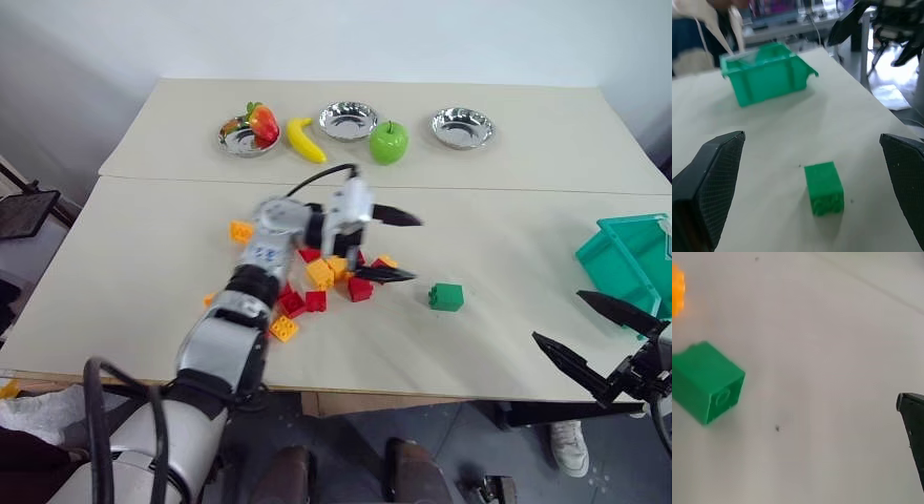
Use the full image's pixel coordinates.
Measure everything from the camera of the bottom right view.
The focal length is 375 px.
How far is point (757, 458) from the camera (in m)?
0.229
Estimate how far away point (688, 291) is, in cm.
33.8
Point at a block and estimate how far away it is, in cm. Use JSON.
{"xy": [704, 381], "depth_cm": 22.4}
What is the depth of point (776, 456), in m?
0.232
